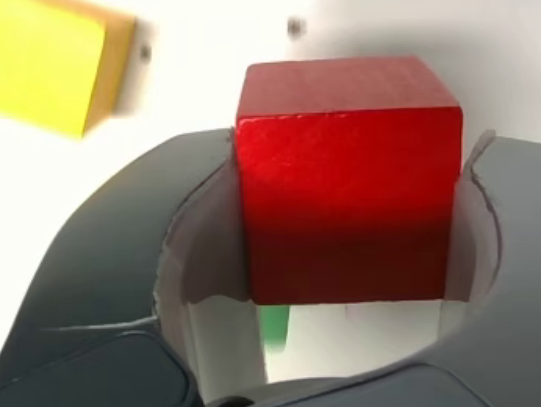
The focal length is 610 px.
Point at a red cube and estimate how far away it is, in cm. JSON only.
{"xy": [347, 143], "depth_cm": 10.4}
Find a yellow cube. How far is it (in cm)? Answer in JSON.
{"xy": [49, 49], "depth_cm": 19.3}
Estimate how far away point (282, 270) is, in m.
0.12
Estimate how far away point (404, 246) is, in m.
0.11
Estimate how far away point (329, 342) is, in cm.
26.8
